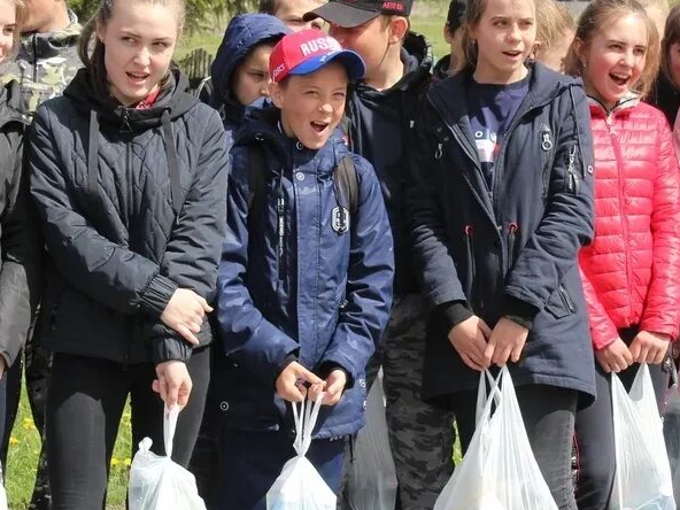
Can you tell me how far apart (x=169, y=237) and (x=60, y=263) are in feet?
0.98

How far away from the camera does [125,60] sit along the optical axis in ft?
13.5

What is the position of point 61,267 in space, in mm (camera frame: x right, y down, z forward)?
(-743, 31, 4080)

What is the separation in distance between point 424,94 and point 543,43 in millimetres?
546

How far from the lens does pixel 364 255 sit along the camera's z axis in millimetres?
4305

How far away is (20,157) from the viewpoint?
4.21 metres

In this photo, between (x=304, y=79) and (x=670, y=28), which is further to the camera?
(x=670, y=28)

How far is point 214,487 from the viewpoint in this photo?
4931mm

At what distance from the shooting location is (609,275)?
179 inches

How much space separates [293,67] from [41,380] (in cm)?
130

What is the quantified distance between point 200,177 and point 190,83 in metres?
0.50

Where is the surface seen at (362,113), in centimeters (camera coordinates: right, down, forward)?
(7, -45, 477)

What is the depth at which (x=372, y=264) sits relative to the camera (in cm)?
432

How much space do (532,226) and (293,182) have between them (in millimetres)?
715

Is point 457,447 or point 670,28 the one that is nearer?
point 670,28

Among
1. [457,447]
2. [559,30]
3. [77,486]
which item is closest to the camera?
[77,486]

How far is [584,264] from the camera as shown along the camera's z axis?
4.59 m

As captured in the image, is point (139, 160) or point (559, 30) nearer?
point (139, 160)

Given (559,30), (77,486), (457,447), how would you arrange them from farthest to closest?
1. (457,447)
2. (559,30)
3. (77,486)

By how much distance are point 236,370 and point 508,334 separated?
780mm

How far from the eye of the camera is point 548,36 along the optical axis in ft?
16.1

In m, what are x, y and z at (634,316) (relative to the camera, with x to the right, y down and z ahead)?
(0.91, 0.19, 4.57)

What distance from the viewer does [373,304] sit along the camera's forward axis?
428 cm
